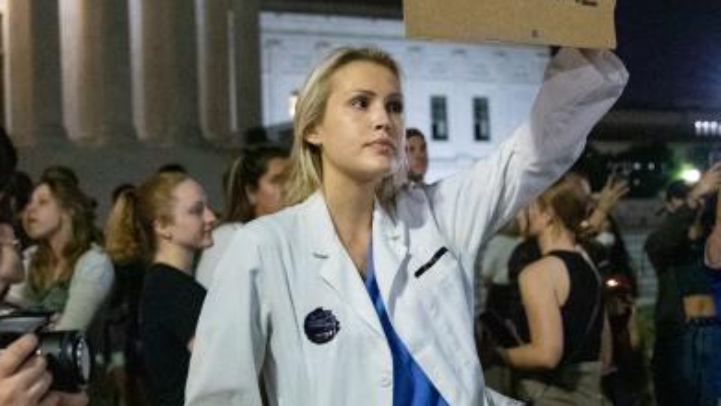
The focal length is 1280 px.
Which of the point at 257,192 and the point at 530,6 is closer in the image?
the point at 530,6

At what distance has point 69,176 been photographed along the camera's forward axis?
7.85 metres

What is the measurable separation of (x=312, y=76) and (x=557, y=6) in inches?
27.9

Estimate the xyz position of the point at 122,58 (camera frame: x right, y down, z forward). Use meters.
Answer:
(-7.56, -4.61, 40.05)

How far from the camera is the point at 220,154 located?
41230 millimetres

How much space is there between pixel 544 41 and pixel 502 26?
163 mm

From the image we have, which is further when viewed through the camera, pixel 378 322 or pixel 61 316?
pixel 61 316

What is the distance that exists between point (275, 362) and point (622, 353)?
545cm

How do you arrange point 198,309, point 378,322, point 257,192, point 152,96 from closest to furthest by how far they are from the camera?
point 378,322
point 198,309
point 257,192
point 152,96

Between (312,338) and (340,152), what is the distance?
0.55 metres

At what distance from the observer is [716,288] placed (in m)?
6.48

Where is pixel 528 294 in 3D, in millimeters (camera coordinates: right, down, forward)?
(702, 382, 5469)

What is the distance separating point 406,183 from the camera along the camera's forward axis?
12.0 feet

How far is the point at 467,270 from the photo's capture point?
354 cm

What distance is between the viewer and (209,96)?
4262 centimetres

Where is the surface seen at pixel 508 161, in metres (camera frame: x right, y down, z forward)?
(0.40, -0.12, 3.57)

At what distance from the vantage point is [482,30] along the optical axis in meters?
3.37

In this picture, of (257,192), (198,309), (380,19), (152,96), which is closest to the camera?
(198,309)

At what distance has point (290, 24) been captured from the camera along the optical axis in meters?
54.4

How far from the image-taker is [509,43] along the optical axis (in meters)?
3.56

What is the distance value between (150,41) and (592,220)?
35154 mm

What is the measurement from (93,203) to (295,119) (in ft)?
16.9

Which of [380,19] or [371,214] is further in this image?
[380,19]
